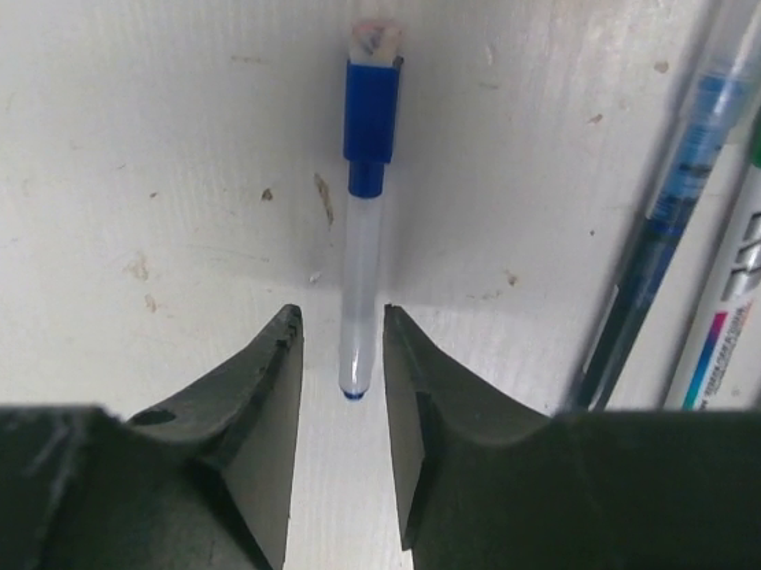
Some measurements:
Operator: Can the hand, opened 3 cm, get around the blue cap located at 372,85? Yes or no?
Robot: yes
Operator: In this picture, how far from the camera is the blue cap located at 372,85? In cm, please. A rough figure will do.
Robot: approx. 12 cm
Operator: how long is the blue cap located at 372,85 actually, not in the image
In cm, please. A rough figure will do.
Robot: approx. 3 cm
